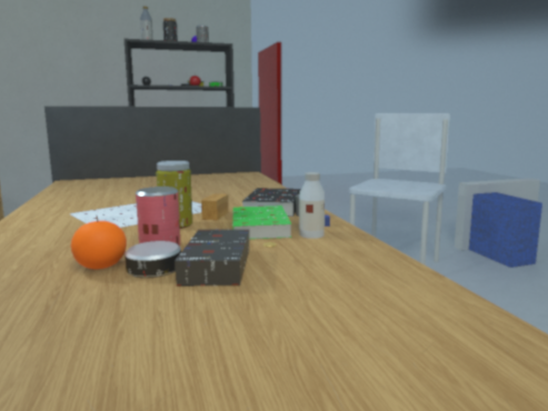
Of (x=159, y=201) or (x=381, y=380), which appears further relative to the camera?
(x=159, y=201)

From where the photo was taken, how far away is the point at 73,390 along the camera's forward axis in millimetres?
398

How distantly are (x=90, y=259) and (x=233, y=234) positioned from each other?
0.226m

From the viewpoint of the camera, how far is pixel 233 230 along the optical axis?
762 mm

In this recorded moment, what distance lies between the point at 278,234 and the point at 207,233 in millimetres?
165

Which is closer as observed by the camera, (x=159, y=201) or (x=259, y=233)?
(x=159, y=201)

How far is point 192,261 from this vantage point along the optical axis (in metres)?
0.614

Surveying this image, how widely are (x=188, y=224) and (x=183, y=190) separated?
0.256 ft

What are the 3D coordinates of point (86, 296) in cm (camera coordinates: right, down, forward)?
(-25.8, 12.4, 59.8)

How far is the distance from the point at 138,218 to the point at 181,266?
0.197 meters

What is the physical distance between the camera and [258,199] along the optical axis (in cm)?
105.5

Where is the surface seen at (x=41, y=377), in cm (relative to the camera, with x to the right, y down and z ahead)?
(-22.1, 16.4, 41.9)

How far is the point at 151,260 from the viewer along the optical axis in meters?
0.646

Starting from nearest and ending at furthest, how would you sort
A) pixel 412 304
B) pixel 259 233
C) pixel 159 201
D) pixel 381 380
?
pixel 381 380
pixel 412 304
pixel 159 201
pixel 259 233

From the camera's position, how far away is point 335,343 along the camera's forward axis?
18.23 inches

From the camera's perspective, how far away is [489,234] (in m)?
2.433

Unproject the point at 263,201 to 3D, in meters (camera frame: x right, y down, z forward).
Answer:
(-0.024, -0.009, 1.028)

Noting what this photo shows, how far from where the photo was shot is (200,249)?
66.1 cm

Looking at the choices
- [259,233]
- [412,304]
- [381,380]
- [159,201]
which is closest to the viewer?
[381,380]

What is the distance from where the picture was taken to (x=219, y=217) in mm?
1007

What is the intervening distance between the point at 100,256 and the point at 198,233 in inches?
6.26

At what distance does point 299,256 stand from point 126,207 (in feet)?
1.962
